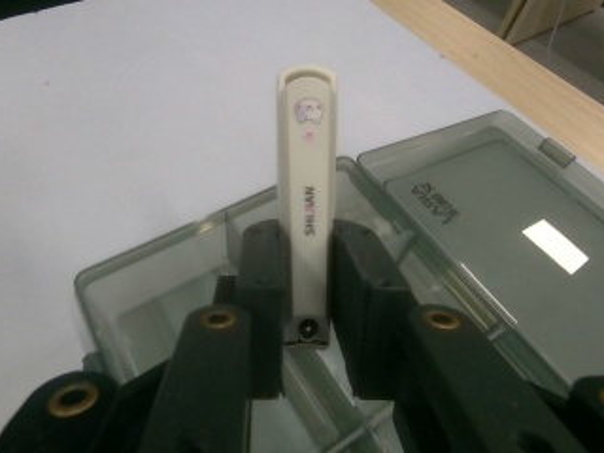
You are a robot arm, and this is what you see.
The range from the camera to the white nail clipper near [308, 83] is 8.5 cm.
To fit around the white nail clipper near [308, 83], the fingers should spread 1.1 cm.
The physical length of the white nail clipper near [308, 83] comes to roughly 6.0 cm.
